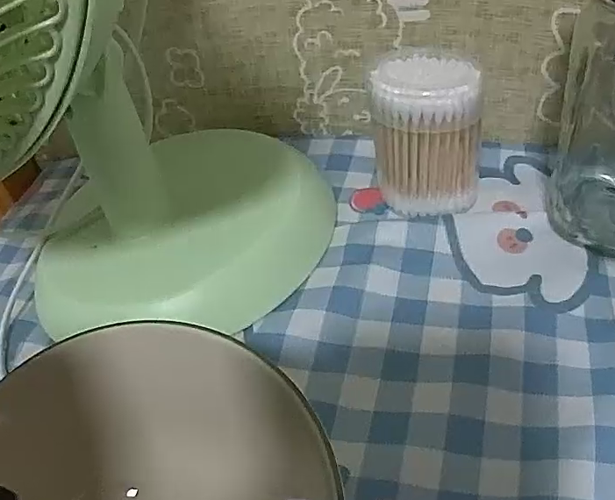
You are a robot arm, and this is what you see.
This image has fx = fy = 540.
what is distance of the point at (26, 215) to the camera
The distance from the camera to the point at (26, 215) comes out to 349mm.
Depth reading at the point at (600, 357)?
The distance between the lens and the point at (600, 357) is 198mm.
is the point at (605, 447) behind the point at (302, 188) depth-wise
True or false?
false
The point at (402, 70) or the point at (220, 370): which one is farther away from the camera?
Out of the point at (402, 70) and the point at (220, 370), the one further from the camera is the point at (402, 70).
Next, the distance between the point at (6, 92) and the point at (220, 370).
The vector from the point at (6, 92) to the point at (220, 370) has a length of 102mm.
